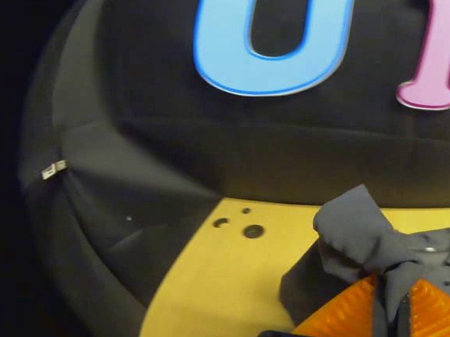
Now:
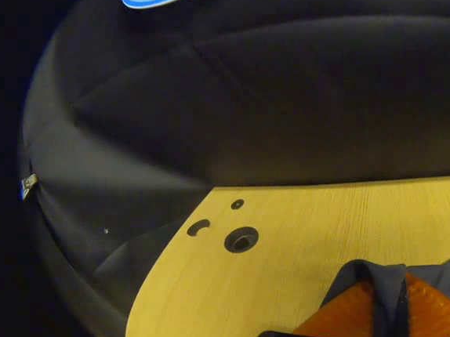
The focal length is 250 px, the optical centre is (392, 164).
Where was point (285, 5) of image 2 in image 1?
[304, 117]
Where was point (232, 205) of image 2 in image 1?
[242, 211]
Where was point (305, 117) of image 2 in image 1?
[303, 169]
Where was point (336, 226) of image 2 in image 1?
[311, 228]
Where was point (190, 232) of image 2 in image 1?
[214, 225]
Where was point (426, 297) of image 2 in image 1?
on the gripper
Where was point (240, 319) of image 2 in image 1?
[259, 270]
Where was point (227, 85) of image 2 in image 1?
[265, 147]
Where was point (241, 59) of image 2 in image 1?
[276, 137]
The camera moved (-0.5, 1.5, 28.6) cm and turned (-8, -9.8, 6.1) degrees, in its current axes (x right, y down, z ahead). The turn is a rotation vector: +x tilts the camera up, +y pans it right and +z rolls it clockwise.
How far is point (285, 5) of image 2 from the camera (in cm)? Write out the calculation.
In image 1: (304, 117)
Lens distortion: too large to triangulate
Depth ≈ 16.9 cm
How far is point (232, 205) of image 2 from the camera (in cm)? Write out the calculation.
In image 1: (242, 211)
Lens distortion: too large to triangulate
Depth ≈ 33.8 cm
